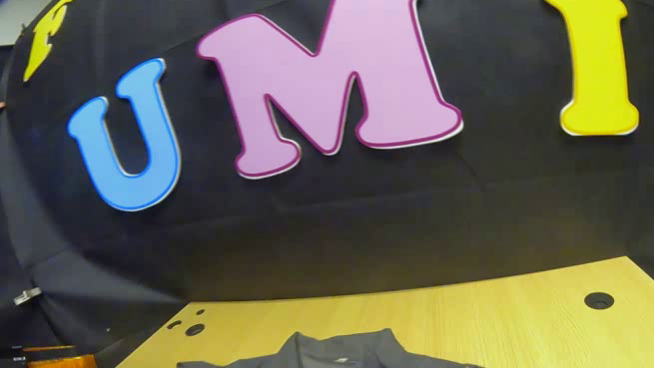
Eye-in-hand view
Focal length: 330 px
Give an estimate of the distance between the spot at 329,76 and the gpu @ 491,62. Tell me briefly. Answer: No gpu in view, so I can't say.
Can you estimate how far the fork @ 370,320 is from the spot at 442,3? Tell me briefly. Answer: I don't see a fork.
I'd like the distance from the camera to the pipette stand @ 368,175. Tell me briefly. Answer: I can't answer that: there isn't a pipette stand in the photo.
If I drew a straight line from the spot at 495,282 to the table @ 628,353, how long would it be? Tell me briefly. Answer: Best guess: 30.1 cm.
